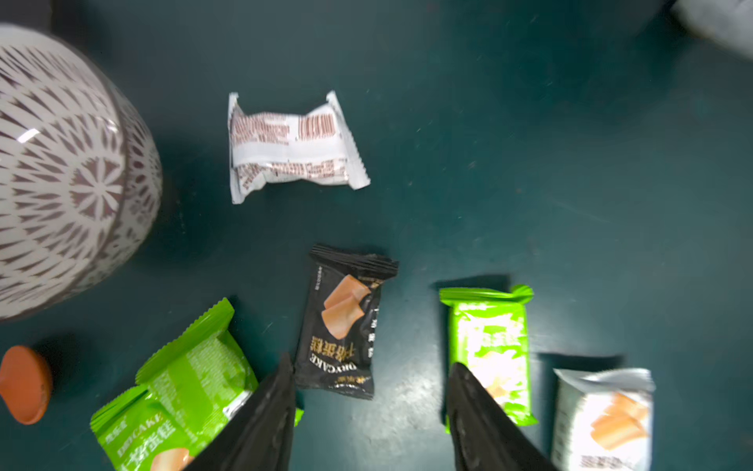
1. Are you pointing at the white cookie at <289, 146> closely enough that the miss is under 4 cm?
no
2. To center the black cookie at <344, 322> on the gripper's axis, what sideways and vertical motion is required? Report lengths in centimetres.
left by 1.6 cm and down by 2.3 cm
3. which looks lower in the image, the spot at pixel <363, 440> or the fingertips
the spot at pixel <363, 440>
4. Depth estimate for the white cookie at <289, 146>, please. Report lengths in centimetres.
14.4 cm
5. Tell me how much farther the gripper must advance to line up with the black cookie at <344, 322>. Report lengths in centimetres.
4.7 cm
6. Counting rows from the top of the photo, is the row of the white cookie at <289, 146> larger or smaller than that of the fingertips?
smaller
